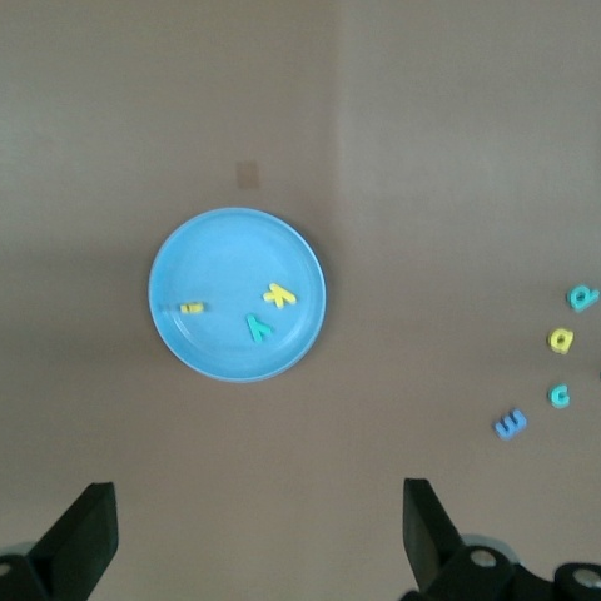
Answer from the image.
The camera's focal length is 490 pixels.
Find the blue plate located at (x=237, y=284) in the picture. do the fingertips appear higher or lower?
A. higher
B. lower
B
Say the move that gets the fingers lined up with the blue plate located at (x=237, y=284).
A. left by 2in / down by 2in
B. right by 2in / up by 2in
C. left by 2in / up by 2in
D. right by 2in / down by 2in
C
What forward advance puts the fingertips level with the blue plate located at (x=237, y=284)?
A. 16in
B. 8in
A
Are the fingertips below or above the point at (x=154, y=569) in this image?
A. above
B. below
A
